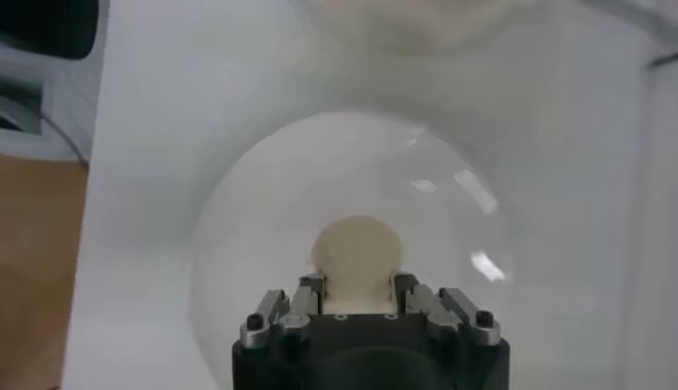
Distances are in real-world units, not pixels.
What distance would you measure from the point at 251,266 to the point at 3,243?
1.01 metres

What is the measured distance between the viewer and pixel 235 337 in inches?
12.68

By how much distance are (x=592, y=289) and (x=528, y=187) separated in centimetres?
14.9

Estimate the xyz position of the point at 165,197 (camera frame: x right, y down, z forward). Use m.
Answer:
(-0.159, -0.004, 0.314)

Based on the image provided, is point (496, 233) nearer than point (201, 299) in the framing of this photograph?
No

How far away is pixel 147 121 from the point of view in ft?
1.02

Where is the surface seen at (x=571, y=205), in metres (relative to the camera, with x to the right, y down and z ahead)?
(0.265, 0.004, 0.399)

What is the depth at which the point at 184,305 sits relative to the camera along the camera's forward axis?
317mm

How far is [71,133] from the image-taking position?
74.0cm

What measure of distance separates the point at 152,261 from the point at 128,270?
2.1cm

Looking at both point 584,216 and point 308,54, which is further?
point 584,216

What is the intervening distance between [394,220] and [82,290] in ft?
0.95

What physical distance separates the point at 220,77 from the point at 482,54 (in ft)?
0.90

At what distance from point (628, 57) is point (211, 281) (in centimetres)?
53.0

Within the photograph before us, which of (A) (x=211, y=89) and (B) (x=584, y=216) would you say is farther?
(B) (x=584, y=216)

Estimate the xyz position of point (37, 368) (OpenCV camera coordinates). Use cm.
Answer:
(-82.7, 45.2, 94.1)

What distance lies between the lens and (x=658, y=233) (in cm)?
41.7

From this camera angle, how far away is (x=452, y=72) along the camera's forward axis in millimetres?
368

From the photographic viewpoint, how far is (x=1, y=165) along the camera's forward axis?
908 millimetres

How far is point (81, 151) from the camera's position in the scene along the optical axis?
2.475ft

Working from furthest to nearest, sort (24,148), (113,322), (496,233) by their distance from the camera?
(24,148)
(496,233)
(113,322)

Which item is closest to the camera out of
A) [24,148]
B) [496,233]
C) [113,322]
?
[113,322]

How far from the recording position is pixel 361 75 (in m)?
0.35
